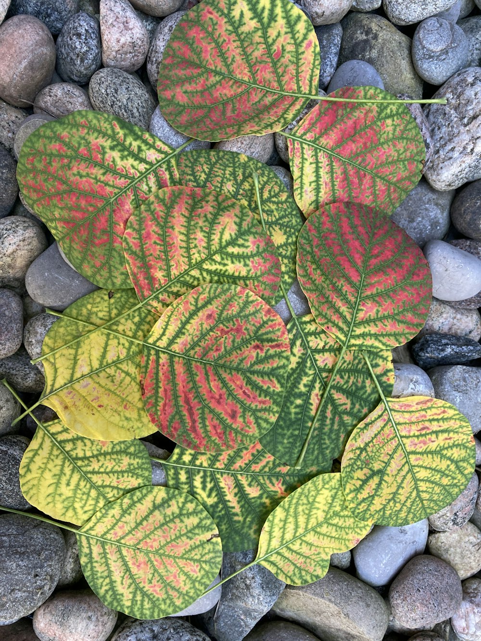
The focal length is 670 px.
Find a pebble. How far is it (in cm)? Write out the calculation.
Location: (381, 51)
Edge pixels: (346, 17), (422, 92)
Size in pixels = √((422 − 346)² + (92 − 17)²) = 107 px
True size ≈ 4.7 cm
Depth = focal length × true size ÷ size in pixels = 670 × 4.7 ÷ 107 = 29.4 cm
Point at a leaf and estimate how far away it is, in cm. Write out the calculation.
Location: (92, 186)
Edge pixels: (90, 111), (96, 284)
Size in pixels = √((96 − 90)² + (284 − 111)²) = 173 px
True size ≈ 6.6 cm
Depth = focal length × true size ÷ size in pixels = 670 × 6.6 ÷ 173 = 25.6 cm
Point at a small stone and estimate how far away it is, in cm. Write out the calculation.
Location: (424, 592)
Edge pixels: (395, 617), (453, 569)
Size in pixels = √((453 − 395)² + (617 − 569)²) = 75 px
True size ≈ 3.3 cm
Depth = focal length × true size ÷ size in pixels = 670 × 3.3 ÷ 75 = 29.5 cm
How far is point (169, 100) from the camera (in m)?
0.261
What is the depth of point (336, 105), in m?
0.267
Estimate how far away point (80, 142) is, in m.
0.256
